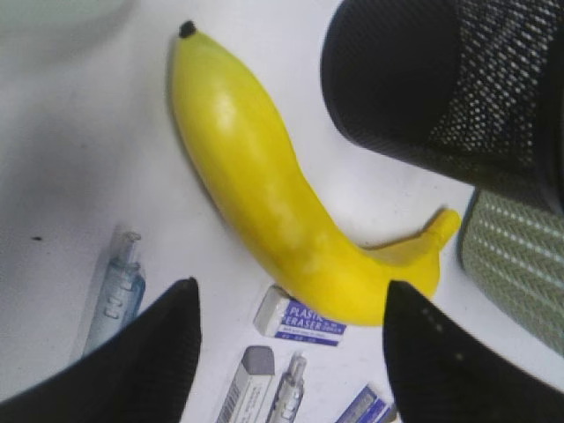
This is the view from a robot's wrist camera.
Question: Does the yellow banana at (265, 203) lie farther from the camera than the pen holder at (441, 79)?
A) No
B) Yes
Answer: B)

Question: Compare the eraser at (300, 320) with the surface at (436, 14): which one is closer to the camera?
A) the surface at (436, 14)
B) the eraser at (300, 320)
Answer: A)

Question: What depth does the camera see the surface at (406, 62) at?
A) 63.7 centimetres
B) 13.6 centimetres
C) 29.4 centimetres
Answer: B)

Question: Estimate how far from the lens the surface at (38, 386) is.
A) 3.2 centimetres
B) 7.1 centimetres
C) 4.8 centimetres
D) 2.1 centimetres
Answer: B)

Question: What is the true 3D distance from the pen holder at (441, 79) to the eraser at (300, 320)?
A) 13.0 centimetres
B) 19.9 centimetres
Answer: A)

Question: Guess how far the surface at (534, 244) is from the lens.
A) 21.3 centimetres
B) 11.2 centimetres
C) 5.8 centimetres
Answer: A)

